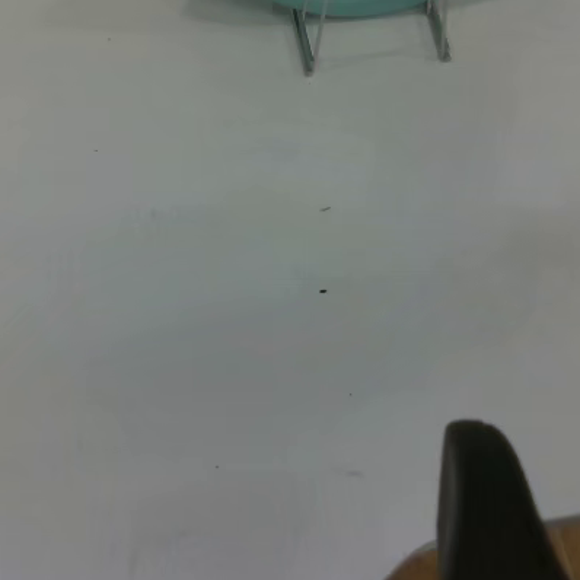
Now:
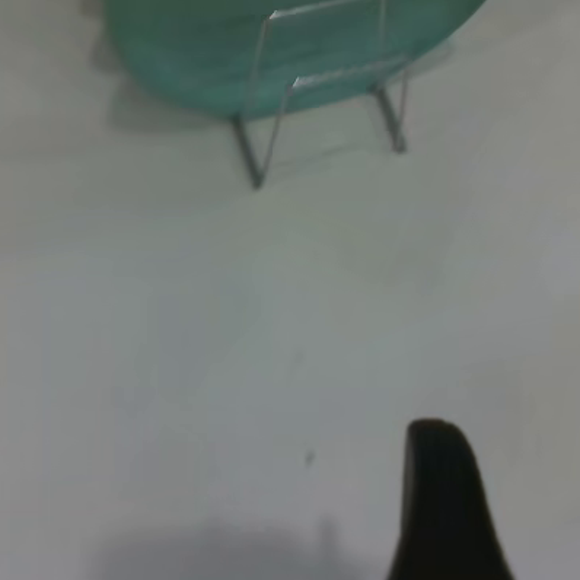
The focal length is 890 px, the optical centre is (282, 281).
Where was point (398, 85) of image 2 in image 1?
[448, 10]
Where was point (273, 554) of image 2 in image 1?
[276, 374]
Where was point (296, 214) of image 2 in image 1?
[340, 99]
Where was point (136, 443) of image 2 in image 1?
[162, 264]
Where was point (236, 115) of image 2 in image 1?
[297, 12]
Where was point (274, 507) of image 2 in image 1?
[284, 334]
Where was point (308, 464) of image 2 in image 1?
[321, 302]
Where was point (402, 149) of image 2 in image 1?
[446, 57]
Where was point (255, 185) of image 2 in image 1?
[307, 73]
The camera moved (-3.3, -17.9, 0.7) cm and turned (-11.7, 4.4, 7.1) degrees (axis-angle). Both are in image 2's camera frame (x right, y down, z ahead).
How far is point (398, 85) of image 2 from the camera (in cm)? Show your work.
Same point in image 1: (448, 10)
Lens distortion: small
Without the rotation = (448, 10) rotated by (11.7, -4.4, -7.1) degrees = (341, -217)
Shift in y = -217 - 85 = -302 px
Pixels from centre = -217 - 281 = -498 px
Depth = (focal length * move down - pixels from centre * move ahead) / shift = (890 * (-17.9) - (-498) * 0.7) / (-302) = (-15931 - (-348.6)) / (-302) = -15582.4 / (-302) = 51.6 cm
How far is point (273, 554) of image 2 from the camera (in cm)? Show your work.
Same point in image 1: (276, 374)
Lens distortion: small
Without the rotation = (276, 374) rotated by (11.7, -4.4, -7.1) degrees = (208, 196)
Shift in y = 196 - 554 = -358 px
Pixels from centre = 196 - 281 = -85 px
Depth = (focal length * move down - pixels from centre * move ahead) / shift = (890 * (-17.9) - (-85) * 0.7) / (-358) = (-15931 - (-59.5)) / (-358) = -15871.5 / (-358) = 44.3 cm
